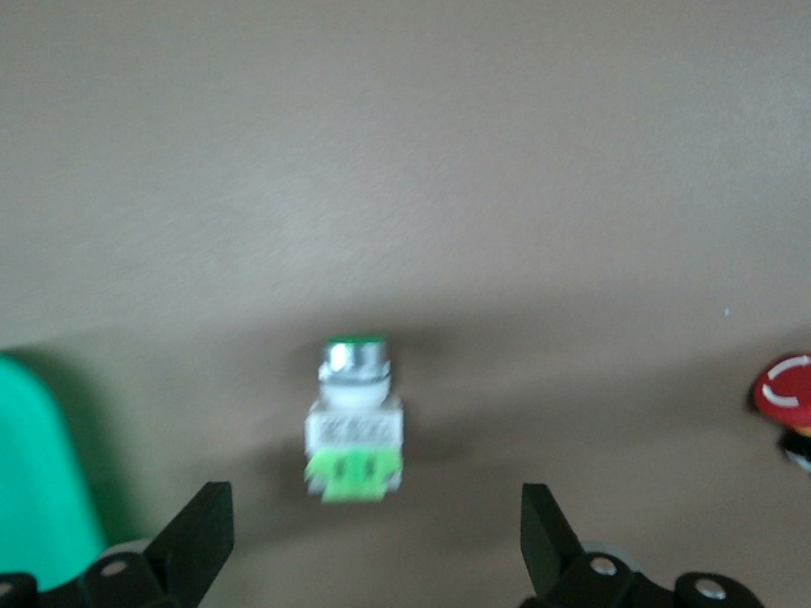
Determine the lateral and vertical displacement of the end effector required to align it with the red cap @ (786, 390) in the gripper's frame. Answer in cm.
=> 17 cm right; 2 cm up
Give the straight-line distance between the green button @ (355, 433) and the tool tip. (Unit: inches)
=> Approx. 1 in
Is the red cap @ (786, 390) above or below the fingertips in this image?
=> Above
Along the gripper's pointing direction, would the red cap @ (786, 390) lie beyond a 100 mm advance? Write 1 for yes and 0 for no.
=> 0
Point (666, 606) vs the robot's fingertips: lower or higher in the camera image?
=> Lower
